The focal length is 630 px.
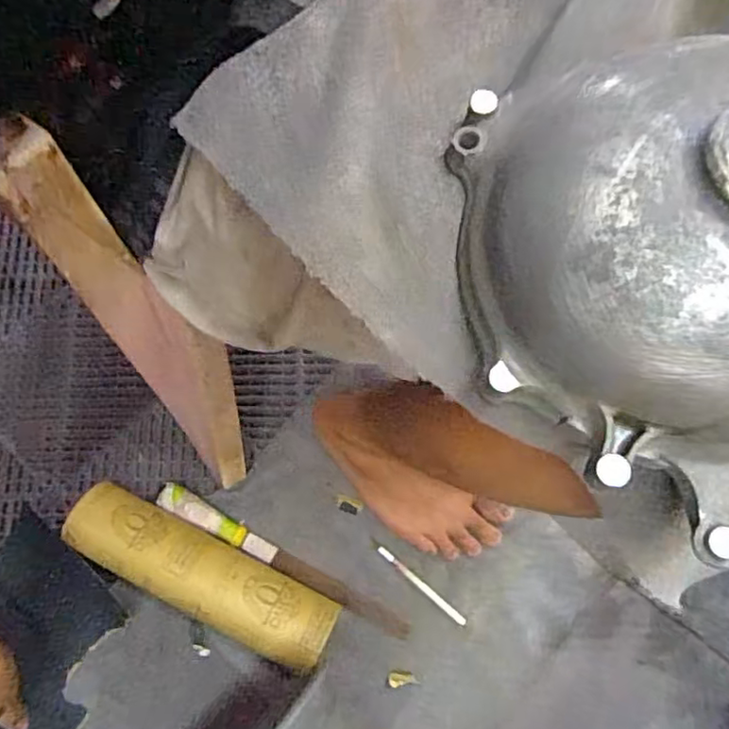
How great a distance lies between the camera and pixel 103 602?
0.625m

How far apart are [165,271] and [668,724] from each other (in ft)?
2.143

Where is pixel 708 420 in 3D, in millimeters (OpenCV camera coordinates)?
(121, 20, 231)

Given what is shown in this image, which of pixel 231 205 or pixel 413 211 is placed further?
pixel 231 205

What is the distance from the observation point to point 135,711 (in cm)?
59.6

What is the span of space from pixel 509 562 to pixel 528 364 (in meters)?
0.486

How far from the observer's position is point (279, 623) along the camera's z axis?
1.907 ft

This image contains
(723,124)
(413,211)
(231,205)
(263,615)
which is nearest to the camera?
(723,124)

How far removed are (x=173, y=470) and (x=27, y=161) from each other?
45.2 centimetres

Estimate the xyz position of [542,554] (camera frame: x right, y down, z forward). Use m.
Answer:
(0.192, 0.207, 0.686)

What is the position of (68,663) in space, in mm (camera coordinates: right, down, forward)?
(-307, 310, 613)

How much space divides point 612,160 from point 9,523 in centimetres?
69.2

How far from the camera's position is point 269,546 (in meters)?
0.662

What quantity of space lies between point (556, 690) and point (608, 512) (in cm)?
44.2

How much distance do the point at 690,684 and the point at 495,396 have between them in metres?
0.575

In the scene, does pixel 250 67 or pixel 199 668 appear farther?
pixel 199 668

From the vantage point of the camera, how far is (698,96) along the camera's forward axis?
23.2cm

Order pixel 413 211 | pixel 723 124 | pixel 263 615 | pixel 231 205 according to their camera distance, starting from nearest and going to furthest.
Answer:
1. pixel 723 124
2. pixel 413 211
3. pixel 231 205
4. pixel 263 615

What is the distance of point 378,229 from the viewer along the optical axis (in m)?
0.294

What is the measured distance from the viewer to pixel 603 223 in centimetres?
22.3

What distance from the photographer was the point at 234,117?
1.027ft

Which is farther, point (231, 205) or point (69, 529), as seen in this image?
point (69, 529)

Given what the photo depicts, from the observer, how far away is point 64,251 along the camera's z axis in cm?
35.2
